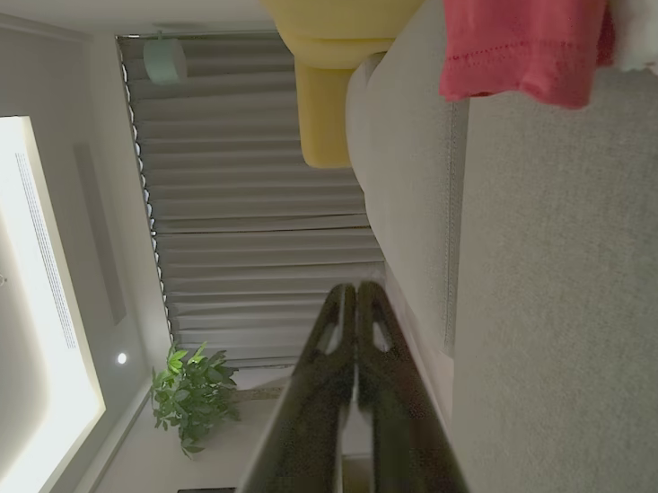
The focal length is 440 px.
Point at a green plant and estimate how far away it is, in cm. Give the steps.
Location: (194, 385)
Edges: (189, 357), (200, 450)
Apparent size = sqrt((200 - 189)**2 + (450 - 357)**2) = 94 px
Real size ~ 72.0 cm
Depth = focal length * real size / apparent size = 440 * 72.0 / 94 = 337.0 cm
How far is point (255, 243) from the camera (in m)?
3.945
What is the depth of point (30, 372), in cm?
292.7
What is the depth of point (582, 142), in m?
0.185
